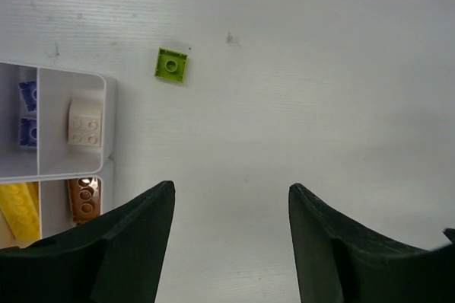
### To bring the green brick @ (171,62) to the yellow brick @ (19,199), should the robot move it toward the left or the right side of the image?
Left.

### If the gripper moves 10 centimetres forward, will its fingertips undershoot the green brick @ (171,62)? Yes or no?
Yes.

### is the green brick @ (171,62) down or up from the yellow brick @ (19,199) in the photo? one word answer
Up.

